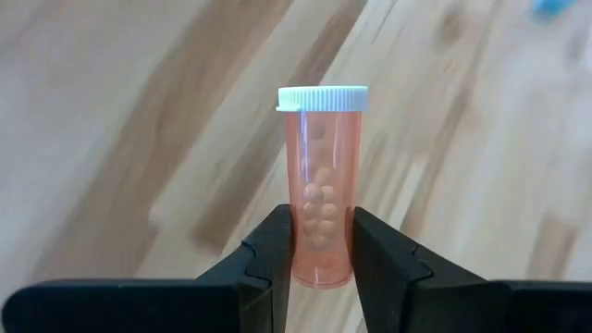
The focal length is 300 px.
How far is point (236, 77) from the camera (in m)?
0.179
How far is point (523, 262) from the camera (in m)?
0.197
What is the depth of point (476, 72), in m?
0.220
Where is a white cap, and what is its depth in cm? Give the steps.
Location: (323, 99)
Edges: (278, 98), (367, 98)
Apparent size = 367 − 278 = 89 px
Actual size ≈ 2.7 cm
Depth = focal length × actual size / apparent size = 300 × 2.7 / 89 = 9.1 cm
